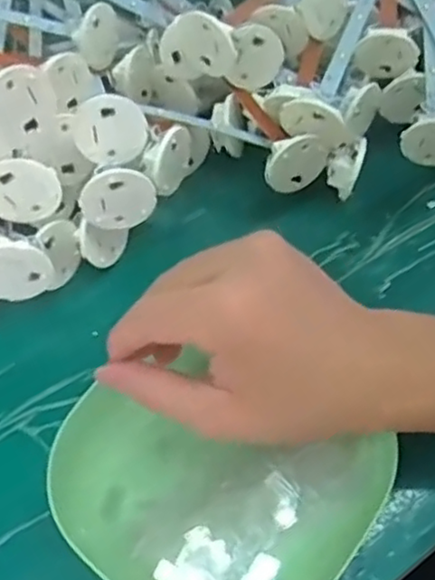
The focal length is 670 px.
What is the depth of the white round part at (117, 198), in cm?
35.0
